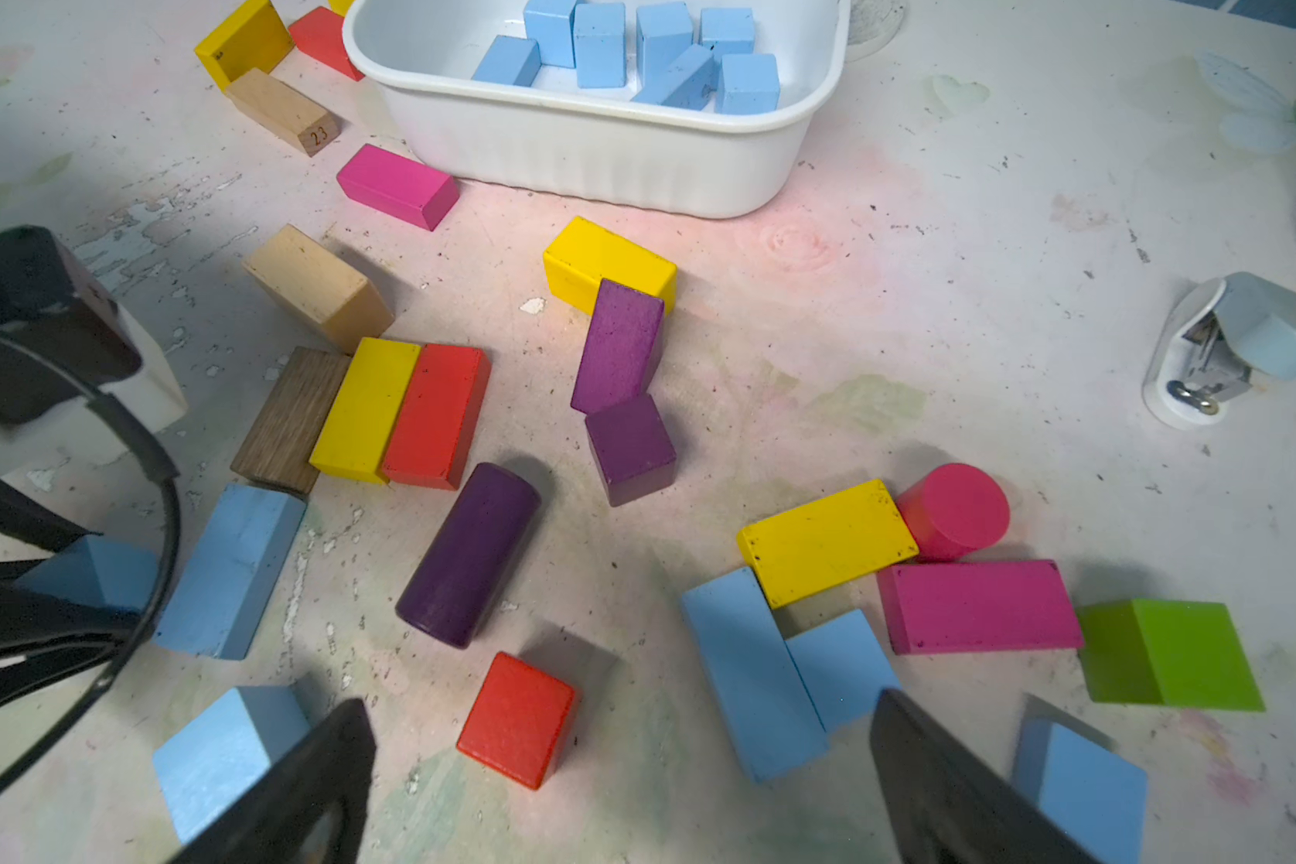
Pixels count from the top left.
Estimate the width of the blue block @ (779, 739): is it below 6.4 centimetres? Yes.
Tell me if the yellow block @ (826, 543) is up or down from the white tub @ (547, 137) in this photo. Down.
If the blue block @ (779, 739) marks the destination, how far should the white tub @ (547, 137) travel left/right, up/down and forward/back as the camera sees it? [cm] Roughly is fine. Right by 9 centimetres, down by 23 centimetres, back by 8 centimetres.
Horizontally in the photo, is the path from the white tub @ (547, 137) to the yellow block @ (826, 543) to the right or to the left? Right.
